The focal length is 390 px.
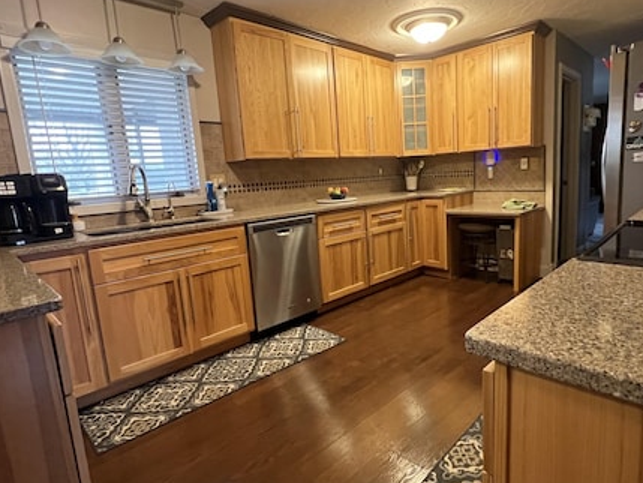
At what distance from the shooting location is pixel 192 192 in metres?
3.05

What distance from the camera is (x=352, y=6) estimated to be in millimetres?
2840

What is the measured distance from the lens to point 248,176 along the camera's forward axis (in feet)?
11.0

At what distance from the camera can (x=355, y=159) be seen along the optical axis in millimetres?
4178

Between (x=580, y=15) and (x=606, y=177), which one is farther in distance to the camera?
(x=580, y=15)

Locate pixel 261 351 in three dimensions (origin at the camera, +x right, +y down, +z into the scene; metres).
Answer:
(-0.37, 0.72, 2.65)

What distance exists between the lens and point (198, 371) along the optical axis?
2.47 meters

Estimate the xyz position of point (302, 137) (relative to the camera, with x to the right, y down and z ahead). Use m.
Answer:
(-0.14, -0.90, 3.35)

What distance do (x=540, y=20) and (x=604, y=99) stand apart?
476cm

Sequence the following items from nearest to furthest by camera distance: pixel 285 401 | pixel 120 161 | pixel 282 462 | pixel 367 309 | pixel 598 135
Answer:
1. pixel 282 462
2. pixel 285 401
3. pixel 120 161
4. pixel 367 309
5. pixel 598 135

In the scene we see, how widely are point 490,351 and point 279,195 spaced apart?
10.2 ft

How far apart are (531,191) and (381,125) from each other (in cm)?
168

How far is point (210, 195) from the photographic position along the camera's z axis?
304cm

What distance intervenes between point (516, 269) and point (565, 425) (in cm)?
314

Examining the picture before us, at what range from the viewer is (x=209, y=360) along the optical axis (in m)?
2.59

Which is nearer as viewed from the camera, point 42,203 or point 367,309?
point 42,203

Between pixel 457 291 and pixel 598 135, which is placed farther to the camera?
pixel 598 135

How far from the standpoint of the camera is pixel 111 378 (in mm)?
2213

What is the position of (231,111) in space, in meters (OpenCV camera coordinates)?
(-0.66, -0.99, 3.04)

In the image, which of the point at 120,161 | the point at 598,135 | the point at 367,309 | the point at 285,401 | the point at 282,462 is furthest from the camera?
the point at 598,135

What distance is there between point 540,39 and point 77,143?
3747mm

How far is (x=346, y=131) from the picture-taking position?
3.70 m

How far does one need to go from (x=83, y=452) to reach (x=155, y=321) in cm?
115
